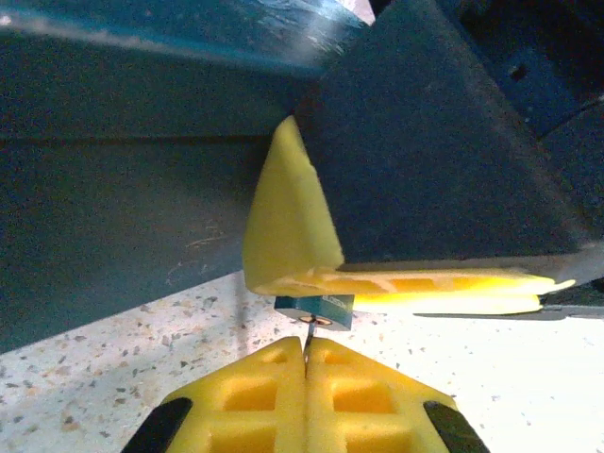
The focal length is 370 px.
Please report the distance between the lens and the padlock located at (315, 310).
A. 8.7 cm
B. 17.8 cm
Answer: A
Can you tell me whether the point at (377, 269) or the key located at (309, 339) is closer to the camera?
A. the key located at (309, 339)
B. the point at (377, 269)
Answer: B
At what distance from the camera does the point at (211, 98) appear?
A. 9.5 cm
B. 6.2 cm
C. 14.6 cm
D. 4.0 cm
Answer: B
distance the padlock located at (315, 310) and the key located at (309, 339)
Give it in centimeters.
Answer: 1.0 cm
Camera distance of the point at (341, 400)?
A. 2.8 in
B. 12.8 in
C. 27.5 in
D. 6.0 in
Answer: A
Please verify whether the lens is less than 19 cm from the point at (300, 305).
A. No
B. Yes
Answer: B
